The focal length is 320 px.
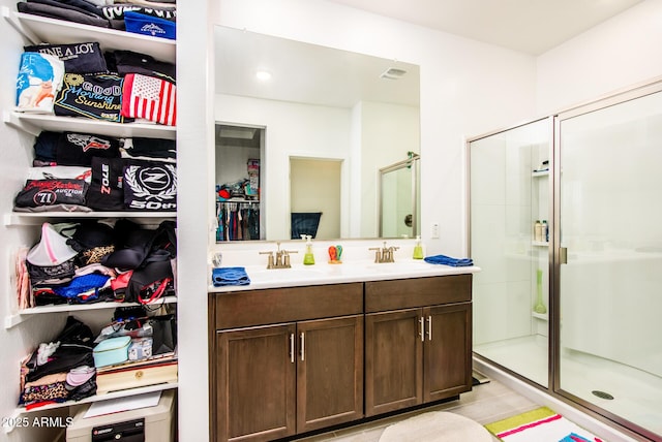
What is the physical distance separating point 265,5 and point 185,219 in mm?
1573

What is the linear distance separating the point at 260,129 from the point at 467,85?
1860 mm

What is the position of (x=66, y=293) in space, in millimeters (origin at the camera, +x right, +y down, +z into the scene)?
(-1178, 325, 1411)

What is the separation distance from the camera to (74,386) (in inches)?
55.4

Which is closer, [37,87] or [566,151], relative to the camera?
[37,87]

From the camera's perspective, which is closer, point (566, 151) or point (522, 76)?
point (566, 151)

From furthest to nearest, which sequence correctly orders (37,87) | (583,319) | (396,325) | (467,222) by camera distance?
(467,222), (583,319), (396,325), (37,87)

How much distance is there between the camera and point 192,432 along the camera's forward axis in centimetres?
152

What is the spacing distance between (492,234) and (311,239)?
5.25 ft

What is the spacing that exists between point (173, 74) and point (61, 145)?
625 millimetres

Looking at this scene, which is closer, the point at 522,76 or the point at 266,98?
the point at 266,98

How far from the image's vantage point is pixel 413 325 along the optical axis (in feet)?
6.24

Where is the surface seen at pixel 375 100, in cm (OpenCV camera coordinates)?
(35, -94, 246)

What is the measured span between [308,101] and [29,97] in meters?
1.50

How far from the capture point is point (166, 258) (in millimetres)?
1528

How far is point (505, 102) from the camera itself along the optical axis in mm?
2912

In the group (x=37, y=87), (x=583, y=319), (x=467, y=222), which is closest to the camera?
(x=37, y=87)

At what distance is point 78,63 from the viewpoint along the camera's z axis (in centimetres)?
147

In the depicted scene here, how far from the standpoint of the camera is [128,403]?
4.95 ft

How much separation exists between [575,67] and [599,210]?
145 centimetres

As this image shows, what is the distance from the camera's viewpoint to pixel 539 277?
2.60m

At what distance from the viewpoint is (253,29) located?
6.86 feet

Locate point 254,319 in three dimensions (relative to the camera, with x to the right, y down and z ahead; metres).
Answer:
(-0.38, 0.50, 1.59)
